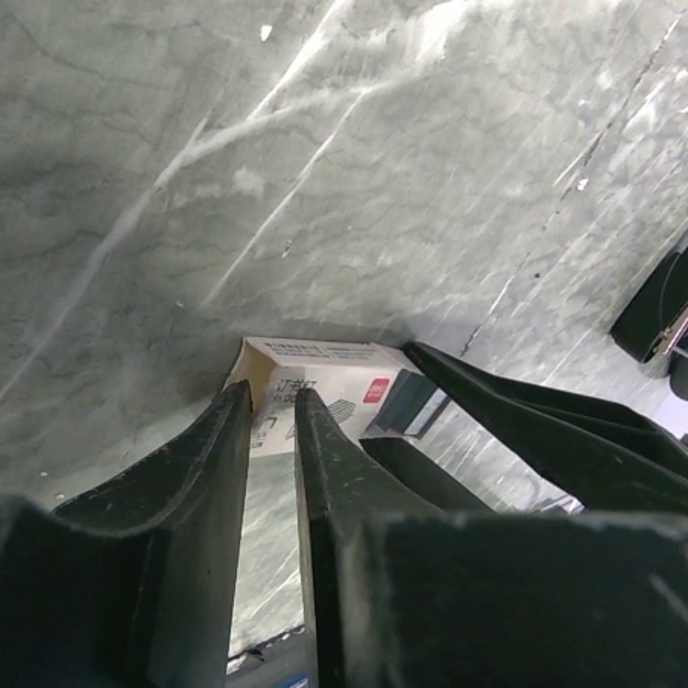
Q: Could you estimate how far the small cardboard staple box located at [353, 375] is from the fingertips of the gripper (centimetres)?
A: Roughly 3.0 cm.
